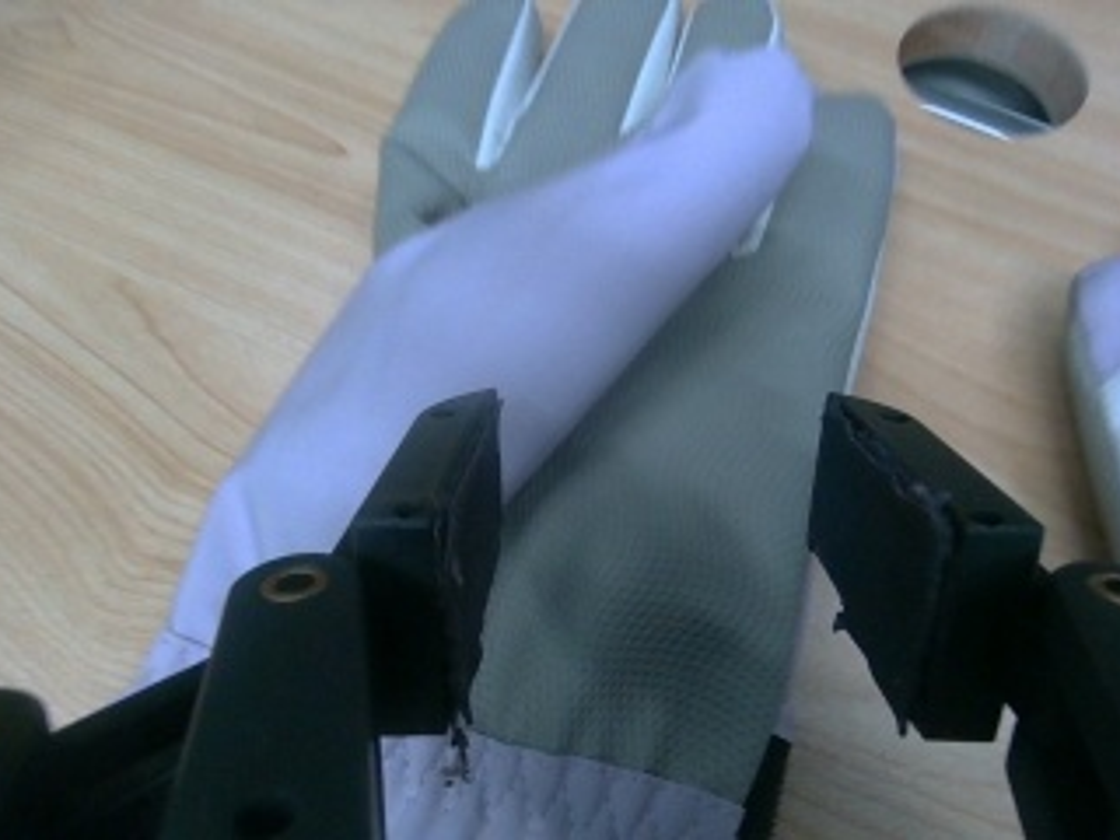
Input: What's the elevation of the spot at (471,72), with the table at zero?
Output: around 2.3 centimeters
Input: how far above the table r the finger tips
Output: around 4.2 centimeters
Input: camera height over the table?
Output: around 14.7 centimeters
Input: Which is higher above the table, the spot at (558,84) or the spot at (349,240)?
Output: the spot at (558,84)
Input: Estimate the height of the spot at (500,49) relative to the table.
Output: around 2.4 centimeters
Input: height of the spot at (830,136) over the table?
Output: around 2.3 centimeters
